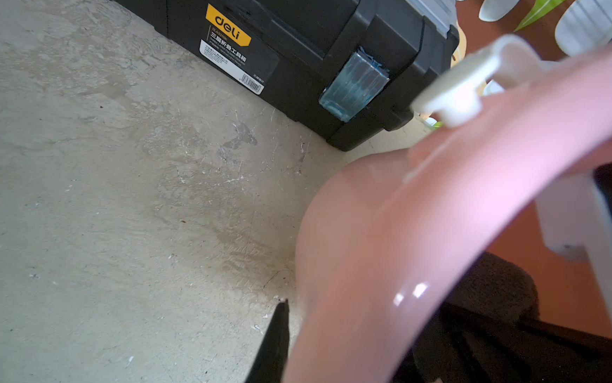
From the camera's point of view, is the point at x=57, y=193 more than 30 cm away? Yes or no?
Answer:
No
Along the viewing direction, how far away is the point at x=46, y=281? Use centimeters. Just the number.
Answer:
18.4
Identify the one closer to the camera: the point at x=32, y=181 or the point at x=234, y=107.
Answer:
point at x=32, y=181
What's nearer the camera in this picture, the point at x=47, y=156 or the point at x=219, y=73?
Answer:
point at x=47, y=156
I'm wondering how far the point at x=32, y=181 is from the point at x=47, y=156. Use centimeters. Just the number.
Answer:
2.3
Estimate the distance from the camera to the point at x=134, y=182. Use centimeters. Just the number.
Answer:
23.0
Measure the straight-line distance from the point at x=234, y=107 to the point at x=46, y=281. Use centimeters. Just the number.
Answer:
23.5
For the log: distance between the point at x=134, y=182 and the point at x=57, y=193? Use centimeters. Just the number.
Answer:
5.6
